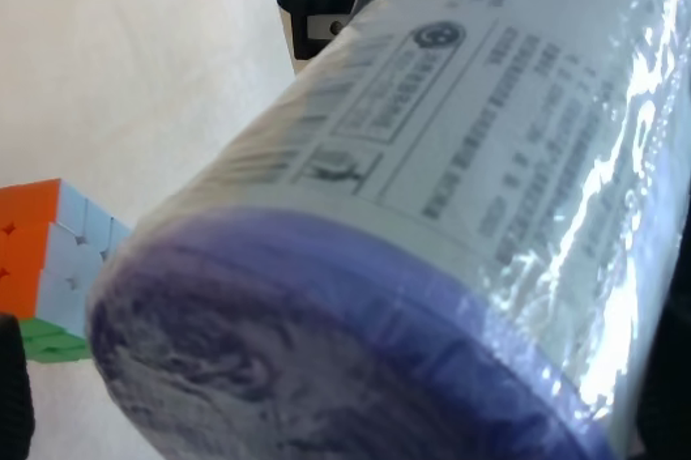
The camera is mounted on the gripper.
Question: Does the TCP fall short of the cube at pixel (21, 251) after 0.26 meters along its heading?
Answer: No.

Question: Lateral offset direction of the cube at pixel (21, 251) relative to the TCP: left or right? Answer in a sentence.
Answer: With respect to the fingers, the cube at pixel (21, 251) is located on the left.

